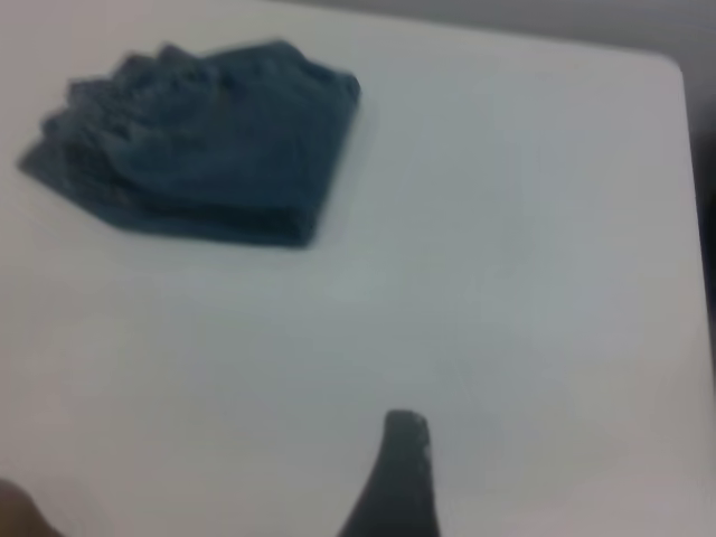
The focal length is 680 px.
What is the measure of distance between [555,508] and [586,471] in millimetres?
34

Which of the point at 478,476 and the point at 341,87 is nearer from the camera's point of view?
the point at 478,476

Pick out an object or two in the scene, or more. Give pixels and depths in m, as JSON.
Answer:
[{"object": "pants", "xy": [214, 147], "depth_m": 0.579}]

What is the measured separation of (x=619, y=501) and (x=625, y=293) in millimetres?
160

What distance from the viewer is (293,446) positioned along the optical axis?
0.46 meters

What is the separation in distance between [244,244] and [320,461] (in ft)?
0.63

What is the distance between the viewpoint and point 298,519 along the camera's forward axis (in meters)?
0.43

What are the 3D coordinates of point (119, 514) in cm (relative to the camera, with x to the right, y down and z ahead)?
(-14.7, 15.2, 43.5)

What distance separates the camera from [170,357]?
49.8 centimetres

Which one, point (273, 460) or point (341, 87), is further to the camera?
point (341, 87)

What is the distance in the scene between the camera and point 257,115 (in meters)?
0.60

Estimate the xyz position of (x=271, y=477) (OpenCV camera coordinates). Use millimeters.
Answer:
(-53, 133, 447)

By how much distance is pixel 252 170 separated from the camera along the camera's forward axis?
0.56m

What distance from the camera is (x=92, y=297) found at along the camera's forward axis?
1.735ft

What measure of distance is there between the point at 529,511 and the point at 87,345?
33.0 centimetres

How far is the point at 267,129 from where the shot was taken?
587 mm

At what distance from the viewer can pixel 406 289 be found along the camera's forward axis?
527 mm
